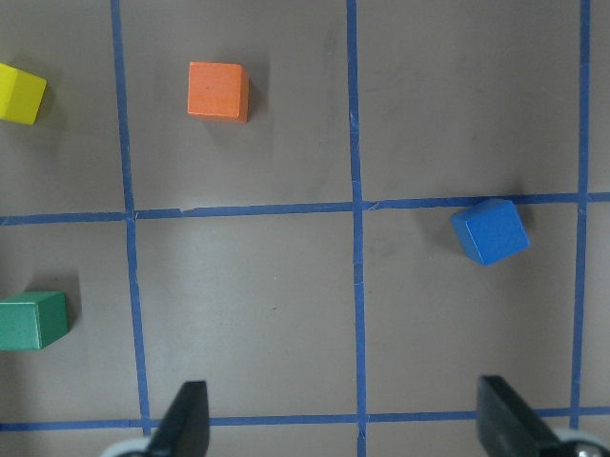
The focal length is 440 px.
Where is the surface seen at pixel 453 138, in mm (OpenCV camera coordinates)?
(150, -92, 465)

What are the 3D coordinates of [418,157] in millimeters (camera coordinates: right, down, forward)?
(115, -72, 468)

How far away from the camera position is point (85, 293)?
49.0cm

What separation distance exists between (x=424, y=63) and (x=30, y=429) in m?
0.605

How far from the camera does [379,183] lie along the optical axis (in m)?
0.471

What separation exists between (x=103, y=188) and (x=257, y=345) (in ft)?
0.791

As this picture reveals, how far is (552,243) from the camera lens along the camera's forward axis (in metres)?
0.475

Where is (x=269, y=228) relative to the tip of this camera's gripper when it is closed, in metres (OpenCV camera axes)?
(-0.056, -0.057, 0.319)

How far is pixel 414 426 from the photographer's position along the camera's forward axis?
50.0cm

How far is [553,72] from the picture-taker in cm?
45.5

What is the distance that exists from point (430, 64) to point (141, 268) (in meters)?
0.379

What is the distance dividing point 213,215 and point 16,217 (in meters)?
0.217

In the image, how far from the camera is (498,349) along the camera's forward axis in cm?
48.9

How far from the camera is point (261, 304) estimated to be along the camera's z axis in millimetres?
488

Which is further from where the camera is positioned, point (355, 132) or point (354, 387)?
point (354, 387)

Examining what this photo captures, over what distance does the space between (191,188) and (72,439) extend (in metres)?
0.326

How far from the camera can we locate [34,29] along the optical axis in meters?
0.460

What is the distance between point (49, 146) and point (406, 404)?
1.592ft

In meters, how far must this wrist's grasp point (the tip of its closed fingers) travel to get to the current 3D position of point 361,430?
0.387

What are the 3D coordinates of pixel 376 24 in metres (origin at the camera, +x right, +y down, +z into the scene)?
(0.068, -0.208, 0.454)

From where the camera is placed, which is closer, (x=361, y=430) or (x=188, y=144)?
(x=188, y=144)

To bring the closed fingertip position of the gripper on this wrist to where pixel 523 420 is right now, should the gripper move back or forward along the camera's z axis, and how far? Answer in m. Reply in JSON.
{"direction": "back", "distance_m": 0.044}

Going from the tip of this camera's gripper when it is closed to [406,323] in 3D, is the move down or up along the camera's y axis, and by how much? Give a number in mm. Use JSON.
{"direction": "down", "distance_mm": 48}

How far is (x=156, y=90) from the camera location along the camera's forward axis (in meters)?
0.465

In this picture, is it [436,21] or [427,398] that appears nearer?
[436,21]
